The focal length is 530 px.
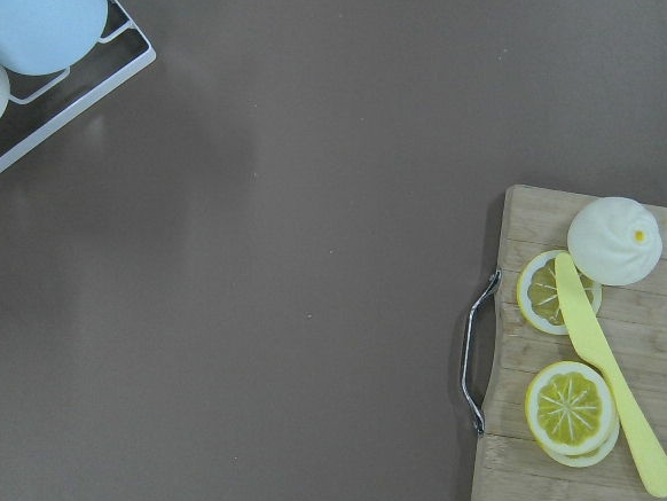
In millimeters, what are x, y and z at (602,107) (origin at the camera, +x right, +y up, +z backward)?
(201, 108, -404)

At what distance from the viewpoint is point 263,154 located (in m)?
0.386

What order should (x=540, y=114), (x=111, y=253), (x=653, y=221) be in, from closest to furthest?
(x=653, y=221)
(x=111, y=253)
(x=540, y=114)

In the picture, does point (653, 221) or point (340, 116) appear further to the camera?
point (340, 116)

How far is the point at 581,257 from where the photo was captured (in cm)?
35.4

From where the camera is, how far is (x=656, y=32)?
41.3cm

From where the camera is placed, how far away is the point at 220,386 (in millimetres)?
366

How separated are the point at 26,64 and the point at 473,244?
0.304 meters

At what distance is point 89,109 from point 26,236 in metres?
0.102

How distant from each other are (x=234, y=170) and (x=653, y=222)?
0.282m

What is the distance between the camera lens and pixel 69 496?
0.353 m

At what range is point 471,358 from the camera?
377 millimetres

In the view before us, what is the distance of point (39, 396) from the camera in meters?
0.359

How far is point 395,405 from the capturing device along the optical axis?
0.371 metres

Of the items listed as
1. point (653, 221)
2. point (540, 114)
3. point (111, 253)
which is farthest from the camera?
point (540, 114)

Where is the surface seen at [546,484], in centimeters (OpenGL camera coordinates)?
(14.1, -15.5, -35.6)

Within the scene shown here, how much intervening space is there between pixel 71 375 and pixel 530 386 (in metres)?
0.308

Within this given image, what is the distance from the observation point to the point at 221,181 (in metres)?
0.382

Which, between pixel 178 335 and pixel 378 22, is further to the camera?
pixel 378 22

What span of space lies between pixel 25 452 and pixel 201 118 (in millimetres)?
260

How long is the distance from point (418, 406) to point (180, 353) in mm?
169

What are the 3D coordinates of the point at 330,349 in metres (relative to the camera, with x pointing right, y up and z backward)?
(-0.002, -0.069, -0.373)
